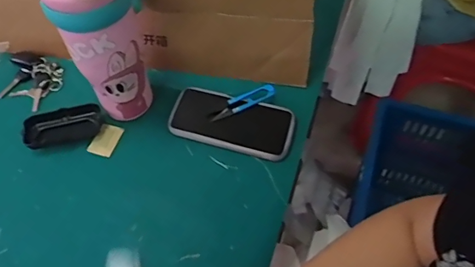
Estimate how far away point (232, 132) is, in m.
0.60
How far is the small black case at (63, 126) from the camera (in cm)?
63.5
